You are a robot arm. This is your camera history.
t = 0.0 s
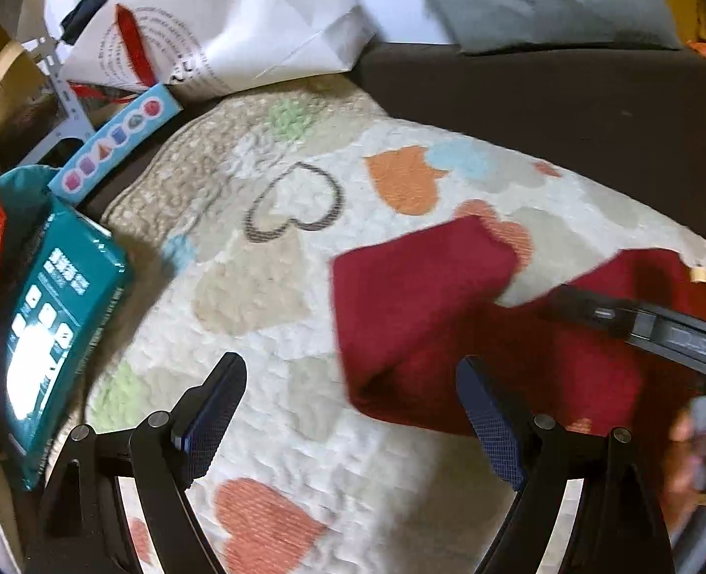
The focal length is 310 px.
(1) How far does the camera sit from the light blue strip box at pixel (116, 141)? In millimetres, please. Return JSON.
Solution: {"value_mm": 267}
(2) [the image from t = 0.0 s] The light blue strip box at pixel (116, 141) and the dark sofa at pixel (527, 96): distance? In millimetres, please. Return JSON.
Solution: {"value_mm": 529}
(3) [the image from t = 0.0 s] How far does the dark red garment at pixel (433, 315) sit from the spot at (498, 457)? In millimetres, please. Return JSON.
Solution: {"value_mm": 135}
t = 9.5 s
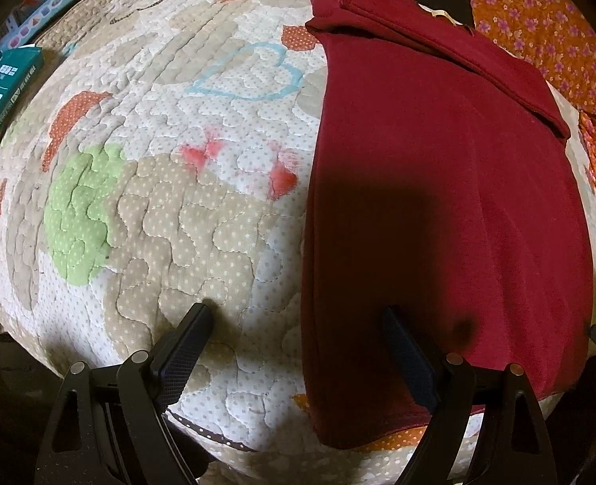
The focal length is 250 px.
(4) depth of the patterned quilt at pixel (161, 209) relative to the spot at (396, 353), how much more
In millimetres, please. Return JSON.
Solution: {"value_mm": 38}
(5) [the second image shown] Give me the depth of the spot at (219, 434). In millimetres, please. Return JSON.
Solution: {"value_mm": 98}
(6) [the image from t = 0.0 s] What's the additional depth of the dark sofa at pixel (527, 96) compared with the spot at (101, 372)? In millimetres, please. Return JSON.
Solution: {"value_mm": 61}
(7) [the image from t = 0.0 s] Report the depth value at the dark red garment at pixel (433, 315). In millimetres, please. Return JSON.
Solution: {"value_mm": 203}
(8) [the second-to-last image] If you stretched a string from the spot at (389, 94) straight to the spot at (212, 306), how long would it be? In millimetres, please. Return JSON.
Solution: {"value_mm": 380}
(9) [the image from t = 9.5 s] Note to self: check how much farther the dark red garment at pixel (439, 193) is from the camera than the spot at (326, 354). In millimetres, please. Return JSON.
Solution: {"value_mm": 27}
